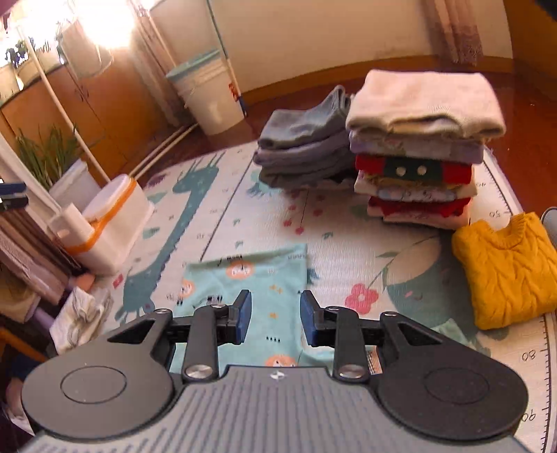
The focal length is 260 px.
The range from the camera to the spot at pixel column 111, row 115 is 1353 mm.
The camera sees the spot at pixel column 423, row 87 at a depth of 325 mm.
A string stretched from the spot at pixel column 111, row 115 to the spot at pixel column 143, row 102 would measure 316 mm.
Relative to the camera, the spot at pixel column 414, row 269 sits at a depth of 414 mm.
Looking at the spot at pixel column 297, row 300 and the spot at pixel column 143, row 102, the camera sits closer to the spot at pixel column 297, row 300.
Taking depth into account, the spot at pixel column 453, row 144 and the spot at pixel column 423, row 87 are 124 mm apart.
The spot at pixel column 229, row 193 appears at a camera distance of 839 mm.
